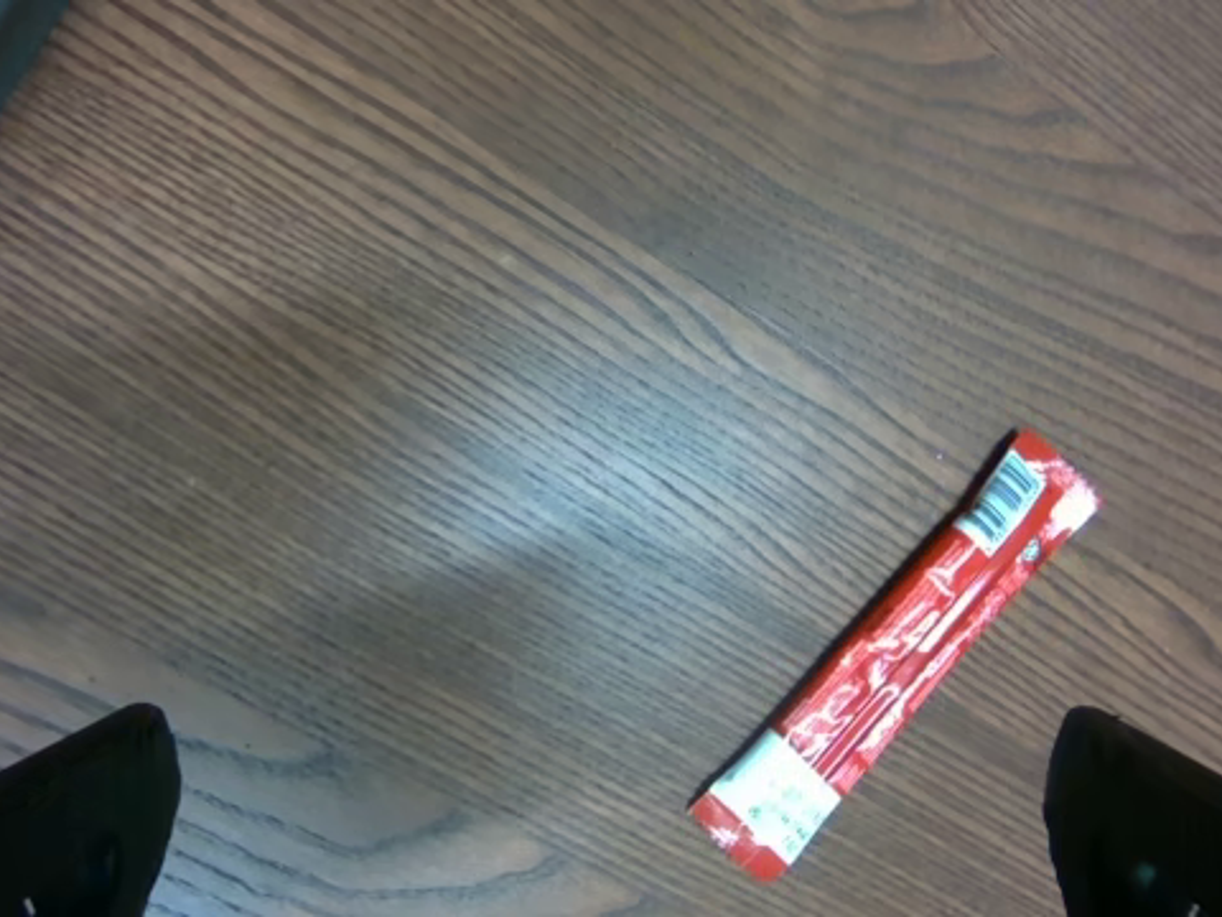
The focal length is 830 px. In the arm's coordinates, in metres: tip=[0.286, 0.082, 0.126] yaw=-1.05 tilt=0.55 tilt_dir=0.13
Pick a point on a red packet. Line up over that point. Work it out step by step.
Red packet: pixel (765, 806)
Where the gripper would land: (486, 607)
Offset right in the image ≈ 0.080 m
Offset up in the image ≈ -0.056 m
Image right, in the arm's axes = (cos(yaw), sin(yaw)) = (cos(-1.05), sin(-1.05)) = (0.498, -0.867)
Image up, in the arm's axes = (-sin(yaw), cos(yaw)) = (0.867, 0.498)
Move = offset right · image right + offset up · image up = 0.080 · (0.498, -0.867) + (-0.056) · (0.867, 0.498) = (-0.009, -0.097) m
New position = tip + move = (0.286, 0.082) + (-0.009, -0.097) = (0.277, -0.015) m
Length of the move = √((-0.009)² + (-0.097)²) = 0.097 m
Lined up before the move (within 0.02 m)? 0.097 ≥ 0.02, so no
